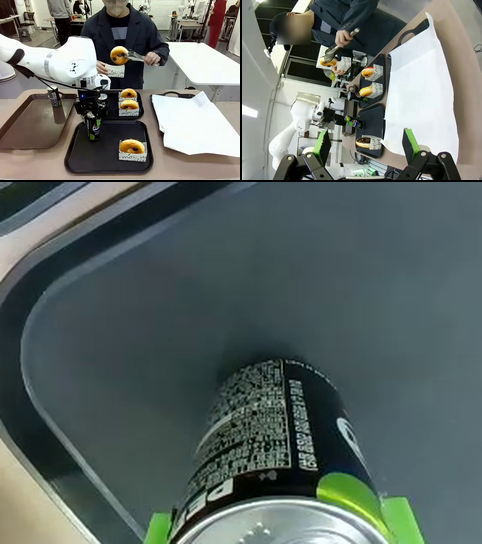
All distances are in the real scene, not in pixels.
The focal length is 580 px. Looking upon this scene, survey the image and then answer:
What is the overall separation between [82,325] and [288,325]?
7.6 cm

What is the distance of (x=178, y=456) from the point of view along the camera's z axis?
23.7 centimetres

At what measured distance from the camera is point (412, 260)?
0.203m

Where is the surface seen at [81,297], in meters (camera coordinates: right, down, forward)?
(-0.057, -0.024, 0.203)

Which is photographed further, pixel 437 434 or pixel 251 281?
pixel 437 434

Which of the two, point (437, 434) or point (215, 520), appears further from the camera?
point (437, 434)

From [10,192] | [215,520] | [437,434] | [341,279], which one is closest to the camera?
[215,520]

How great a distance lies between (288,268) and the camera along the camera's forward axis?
0.203 meters

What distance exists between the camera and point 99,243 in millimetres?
195

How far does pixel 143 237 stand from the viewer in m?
0.195

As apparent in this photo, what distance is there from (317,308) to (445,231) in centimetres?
5.5

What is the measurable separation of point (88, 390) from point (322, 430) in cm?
11.0

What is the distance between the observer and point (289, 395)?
168mm

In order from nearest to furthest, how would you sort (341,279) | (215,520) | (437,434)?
1. (215,520)
2. (341,279)
3. (437,434)

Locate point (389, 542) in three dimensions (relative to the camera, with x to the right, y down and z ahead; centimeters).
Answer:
(2.8, 3.5, 10.6)

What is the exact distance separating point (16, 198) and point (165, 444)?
11.2 centimetres

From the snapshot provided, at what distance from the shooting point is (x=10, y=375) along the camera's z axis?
21.3 cm

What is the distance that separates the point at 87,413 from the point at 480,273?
0.162 meters

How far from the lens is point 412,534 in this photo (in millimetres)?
121

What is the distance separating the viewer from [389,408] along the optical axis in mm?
232

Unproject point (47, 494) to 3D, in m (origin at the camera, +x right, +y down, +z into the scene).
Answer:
(-0.082, 0.055, 0.232)

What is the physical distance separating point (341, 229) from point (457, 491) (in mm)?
139
